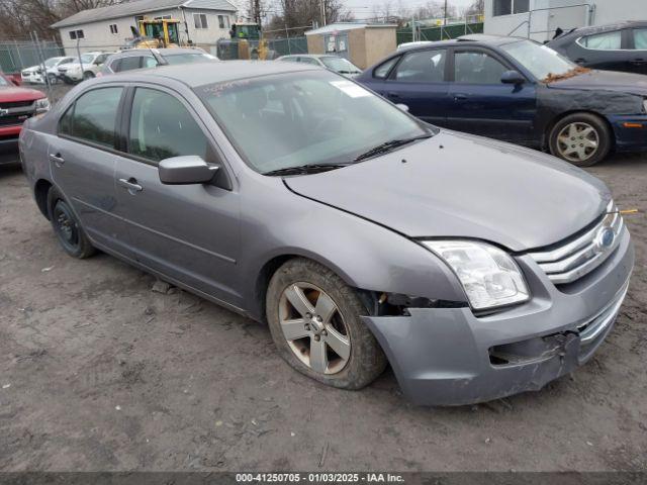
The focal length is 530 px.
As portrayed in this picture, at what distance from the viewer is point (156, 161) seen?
3398mm

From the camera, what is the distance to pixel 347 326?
2523mm

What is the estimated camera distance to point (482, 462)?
88.2 inches

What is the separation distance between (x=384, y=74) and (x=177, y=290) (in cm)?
493

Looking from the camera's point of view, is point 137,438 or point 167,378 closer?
point 137,438

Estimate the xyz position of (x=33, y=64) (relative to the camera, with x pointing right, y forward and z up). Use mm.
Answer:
(-16676, 30281, 10274)

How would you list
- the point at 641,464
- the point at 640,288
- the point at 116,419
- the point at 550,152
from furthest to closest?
the point at 550,152, the point at 640,288, the point at 116,419, the point at 641,464

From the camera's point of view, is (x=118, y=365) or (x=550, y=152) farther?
(x=550, y=152)

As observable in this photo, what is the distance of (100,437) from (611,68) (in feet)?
30.6

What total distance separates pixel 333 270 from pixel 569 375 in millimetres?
1359

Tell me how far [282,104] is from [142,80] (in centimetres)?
104

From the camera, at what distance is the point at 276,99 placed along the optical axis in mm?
3381

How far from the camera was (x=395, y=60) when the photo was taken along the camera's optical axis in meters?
7.54

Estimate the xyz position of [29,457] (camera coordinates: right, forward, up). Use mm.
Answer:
(-1386, 2482, -1014)

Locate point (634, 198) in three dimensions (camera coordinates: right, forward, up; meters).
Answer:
(3.10, 5.24, 0.44)

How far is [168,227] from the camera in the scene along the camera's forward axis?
10.9ft

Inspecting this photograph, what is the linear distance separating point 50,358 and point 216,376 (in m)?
1.15

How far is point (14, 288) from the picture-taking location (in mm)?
4355

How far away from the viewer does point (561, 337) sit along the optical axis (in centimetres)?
226

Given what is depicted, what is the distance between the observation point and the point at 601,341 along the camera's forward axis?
253cm

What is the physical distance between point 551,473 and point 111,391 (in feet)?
7.37

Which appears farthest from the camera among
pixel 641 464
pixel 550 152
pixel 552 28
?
pixel 552 28

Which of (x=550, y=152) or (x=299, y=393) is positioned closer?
(x=299, y=393)
